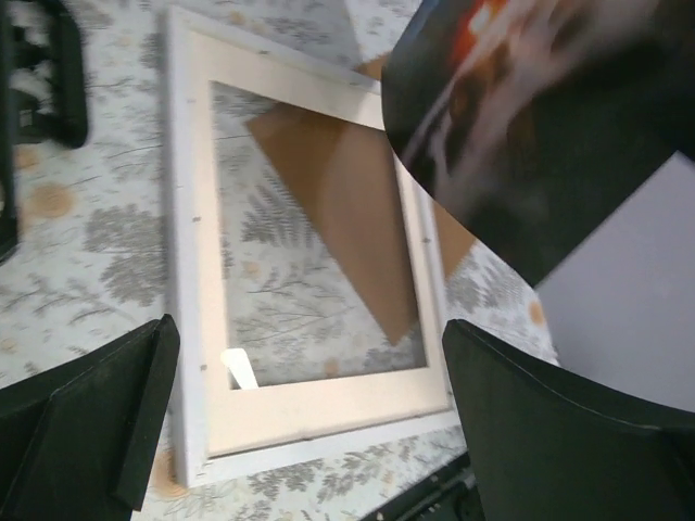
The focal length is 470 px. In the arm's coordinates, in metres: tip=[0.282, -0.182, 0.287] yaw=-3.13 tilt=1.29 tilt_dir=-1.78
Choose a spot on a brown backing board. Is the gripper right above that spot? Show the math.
Brown backing board: at (343, 206)
Going straight down, the gripper lands at: (102, 386)
Error right in the picture ≈ 0.237 m
Error up in the picture ≈ 0.219 m
Picture right, in the arm's axes = (cos(yaw), sin(yaw)) = (cos(-3.13), sin(-3.13)) = (-1.000, -0.012)
Picture up, in the arm's axes = (-sin(yaw), cos(yaw)) = (0.012, -1.000)
Move = error right × picture right + error up × picture up = 0.237 × (-1.000, -0.012) + 0.219 × (0.012, -1.000) = (-0.234, -0.222) m
Target = tip + move = (0.282, -0.182) + (-0.234, -0.222) = (0.048, -0.404) m
Length of the move = √((-0.234)² + (-0.222)²) = 0.323 m
Lined up (within 0.02 m)? 0.323 ≥ 0.02, so no
